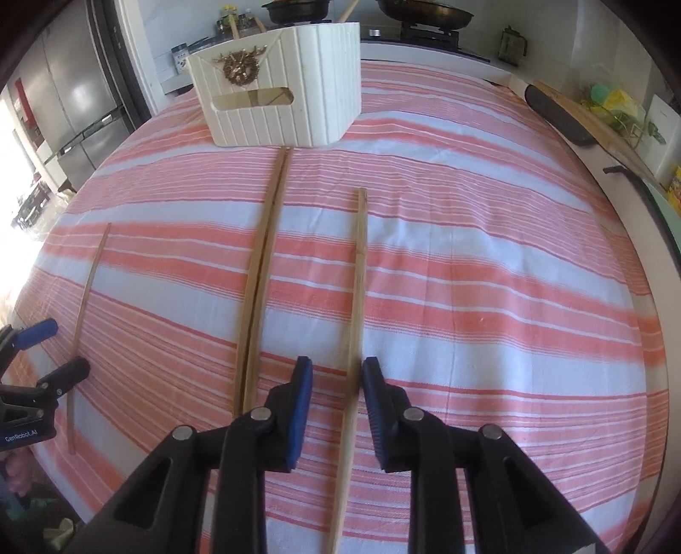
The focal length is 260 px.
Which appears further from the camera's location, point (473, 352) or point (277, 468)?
point (473, 352)

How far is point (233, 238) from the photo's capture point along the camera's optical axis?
0.17 metres

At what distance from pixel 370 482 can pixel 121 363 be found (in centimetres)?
16.9

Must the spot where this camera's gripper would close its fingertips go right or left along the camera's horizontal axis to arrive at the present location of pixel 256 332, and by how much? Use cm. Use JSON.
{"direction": "left", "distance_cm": 4.4}

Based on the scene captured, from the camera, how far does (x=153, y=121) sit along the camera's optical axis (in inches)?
14.32

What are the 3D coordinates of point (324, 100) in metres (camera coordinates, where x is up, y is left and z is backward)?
(0.168, 0.010, -0.182)

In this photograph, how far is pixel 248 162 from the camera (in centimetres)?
21.8

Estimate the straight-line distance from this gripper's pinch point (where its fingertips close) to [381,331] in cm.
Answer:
2.9

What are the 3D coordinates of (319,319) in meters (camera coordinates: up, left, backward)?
(-0.013, 0.009, -0.140)

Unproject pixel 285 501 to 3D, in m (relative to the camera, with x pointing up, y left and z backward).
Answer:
(-0.097, 0.024, -0.093)

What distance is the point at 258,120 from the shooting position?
0.673ft

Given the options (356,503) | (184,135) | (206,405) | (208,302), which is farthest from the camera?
(184,135)

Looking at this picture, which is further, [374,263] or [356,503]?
[374,263]

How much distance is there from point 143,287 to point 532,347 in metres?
0.27

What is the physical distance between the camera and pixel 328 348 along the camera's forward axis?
132 millimetres

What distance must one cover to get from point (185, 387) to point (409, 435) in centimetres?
11.8

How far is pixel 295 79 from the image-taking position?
0.16 m

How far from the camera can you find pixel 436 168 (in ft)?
0.66

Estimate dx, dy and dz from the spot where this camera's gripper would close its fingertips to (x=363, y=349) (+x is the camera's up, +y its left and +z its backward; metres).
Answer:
(0.009, -0.013, -0.001)

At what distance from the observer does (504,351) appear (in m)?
0.12

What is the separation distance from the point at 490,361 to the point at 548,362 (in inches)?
1.79

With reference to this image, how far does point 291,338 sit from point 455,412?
9.3 cm

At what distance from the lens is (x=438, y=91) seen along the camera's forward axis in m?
0.31

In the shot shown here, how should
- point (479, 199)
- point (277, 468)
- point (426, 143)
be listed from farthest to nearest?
point (426, 143) > point (479, 199) > point (277, 468)

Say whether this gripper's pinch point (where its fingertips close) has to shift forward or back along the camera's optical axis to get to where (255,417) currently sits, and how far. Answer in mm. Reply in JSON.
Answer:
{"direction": "back", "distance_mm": 55}

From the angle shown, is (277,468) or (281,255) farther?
(281,255)

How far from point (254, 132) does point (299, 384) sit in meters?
0.24
